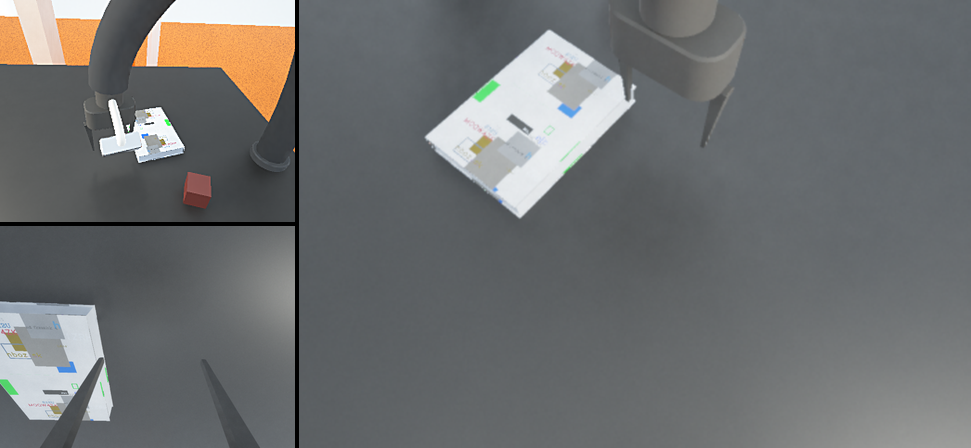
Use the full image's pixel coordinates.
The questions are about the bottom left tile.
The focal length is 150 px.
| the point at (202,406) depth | 10in |
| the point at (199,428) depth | 11in |
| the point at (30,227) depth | 4in |
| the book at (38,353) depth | 6in |
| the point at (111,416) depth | 10in |
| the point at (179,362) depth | 7in |
